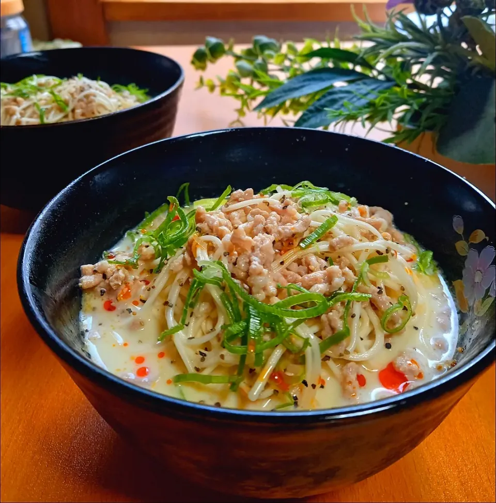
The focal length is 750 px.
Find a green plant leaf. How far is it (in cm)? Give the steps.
Position in the image: (308, 85)
Edges: (254, 108), (362, 73)
Size in the image = sqrt((362 - 254)**2 + (108 - 73)**2) = 114 px
Real size ~ 6.8 cm
Distance = focal length * real size / size in the image = 750 * 6.8 / 114 = 44.7 cm
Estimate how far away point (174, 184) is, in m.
0.356
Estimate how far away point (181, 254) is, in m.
0.299
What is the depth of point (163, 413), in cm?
21.8
